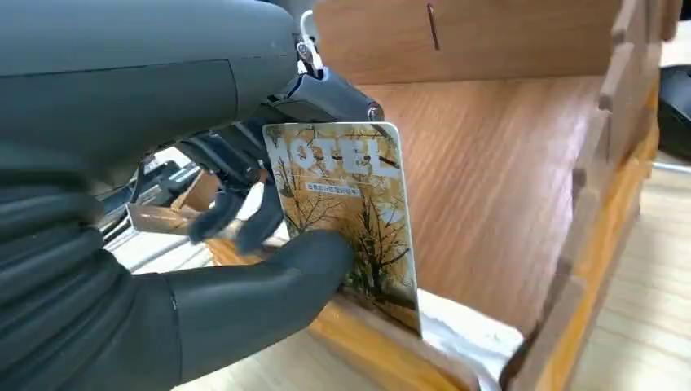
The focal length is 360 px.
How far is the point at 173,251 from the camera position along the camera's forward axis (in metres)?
0.32

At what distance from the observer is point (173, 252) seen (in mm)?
320
